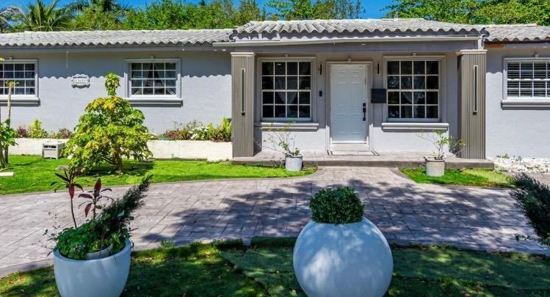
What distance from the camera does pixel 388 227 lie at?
6.55 metres

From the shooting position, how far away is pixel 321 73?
1363 cm

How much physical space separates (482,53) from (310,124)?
4.33 m

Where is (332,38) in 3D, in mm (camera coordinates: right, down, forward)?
(1311, -2581, 12042)

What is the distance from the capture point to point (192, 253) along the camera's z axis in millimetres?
5273

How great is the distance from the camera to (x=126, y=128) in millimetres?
10236

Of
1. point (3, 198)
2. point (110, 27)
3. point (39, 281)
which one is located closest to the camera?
point (39, 281)

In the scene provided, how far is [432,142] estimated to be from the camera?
13.3 metres

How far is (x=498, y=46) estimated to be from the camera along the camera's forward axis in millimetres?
13228

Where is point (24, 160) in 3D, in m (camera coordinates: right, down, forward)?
(-6.40, 0.31, 12.02)

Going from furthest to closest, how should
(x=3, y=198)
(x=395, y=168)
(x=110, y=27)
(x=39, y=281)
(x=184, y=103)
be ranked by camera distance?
(x=110, y=27)
(x=184, y=103)
(x=395, y=168)
(x=3, y=198)
(x=39, y=281)

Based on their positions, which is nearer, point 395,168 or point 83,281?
point 83,281

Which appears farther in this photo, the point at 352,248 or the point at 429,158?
the point at 429,158

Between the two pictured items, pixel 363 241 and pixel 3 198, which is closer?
pixel 363 241

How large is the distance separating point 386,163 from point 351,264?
28.7 ft

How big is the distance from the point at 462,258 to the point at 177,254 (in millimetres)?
2995

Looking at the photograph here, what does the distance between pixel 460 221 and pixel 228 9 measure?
32664 mm

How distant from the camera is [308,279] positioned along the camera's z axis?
351 centimetres

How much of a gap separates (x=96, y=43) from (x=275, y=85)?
513 centimetres

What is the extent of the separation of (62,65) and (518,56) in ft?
41.0

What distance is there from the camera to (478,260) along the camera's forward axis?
17.3 ft

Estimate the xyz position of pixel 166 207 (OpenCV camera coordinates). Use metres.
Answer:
(-1.71, 0.92, 7.57)

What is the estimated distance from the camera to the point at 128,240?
4.00m
